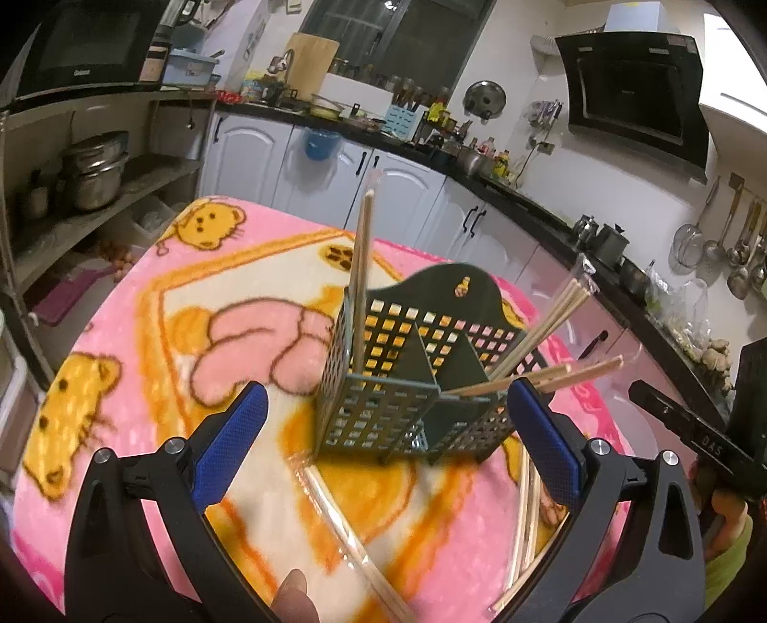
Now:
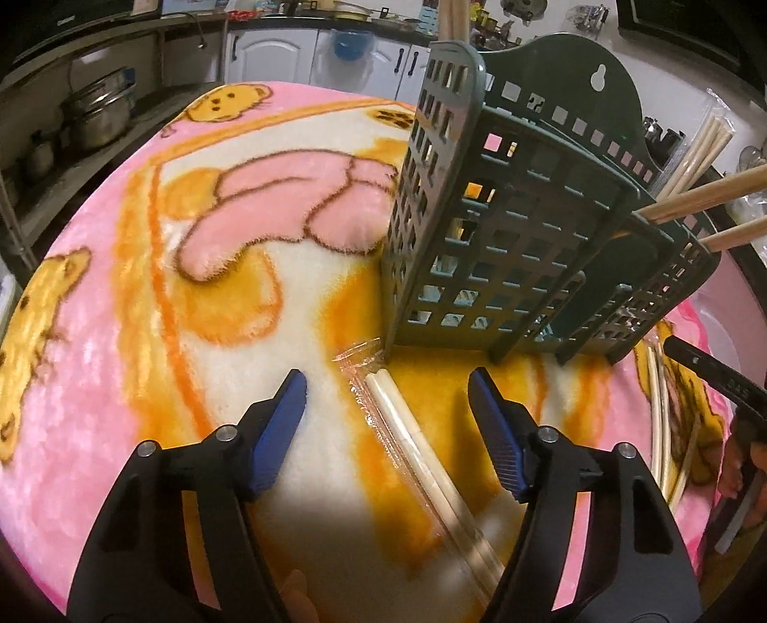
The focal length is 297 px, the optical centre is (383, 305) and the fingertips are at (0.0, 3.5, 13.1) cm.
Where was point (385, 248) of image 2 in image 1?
[319, 390]
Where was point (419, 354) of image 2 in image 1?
[335, 457]
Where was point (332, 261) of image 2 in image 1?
[286, 399]
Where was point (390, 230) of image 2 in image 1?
[323, 379]
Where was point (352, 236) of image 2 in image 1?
[299, 382]
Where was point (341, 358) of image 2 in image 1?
[290, 458]
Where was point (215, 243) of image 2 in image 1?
[215, 380]
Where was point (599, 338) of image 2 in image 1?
[459, 448]
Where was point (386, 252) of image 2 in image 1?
[319, 394]
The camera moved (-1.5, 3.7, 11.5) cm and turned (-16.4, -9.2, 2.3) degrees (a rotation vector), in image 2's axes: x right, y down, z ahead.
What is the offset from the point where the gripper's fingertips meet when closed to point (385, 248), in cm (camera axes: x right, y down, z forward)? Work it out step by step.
Match in image 1: (319, 390)
Lens distortion: too large to triangulate
Depth by eye ≈ 16.5 cm
Right of the camera = (x - centre x) × depth / focal length = (385 - 383) × 16.5 / 297 = 0.1 cm
Down from the camera = (y - centre y) × depth / focal length = (248 - 305) × 16.5 / 297 = -3.2 cm
Offset = (right, down, depth) - fingertips = (0.1, -3.2, 16.5) - (0.0, 3.5, 13.1) = (0.1, -6.7, 3.4) cm
Would closing now pinch that exact spot? no
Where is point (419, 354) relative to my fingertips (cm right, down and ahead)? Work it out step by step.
Match in image 1: (335, 457)
Lens distortion: too large to triangulate
Depth by eye ≈ 13.6 cm
Right of the camera = (x - centre x) × depth / focal length = (419 - 383) × 13.6 / 297 = 1.6 cm
Down from the camera = (y - centre y) × depth / focal length = (354 - 305) × 13.6 / 297 = 2.2 cm
Offset = (right, down, depth) - fingertips = (1.6, 2.2, 13.6) - (0.0, 3.5, 13.1) = (1.6, -1.3, 0.5) cm
Would closing now pinch that exact spot? maybe
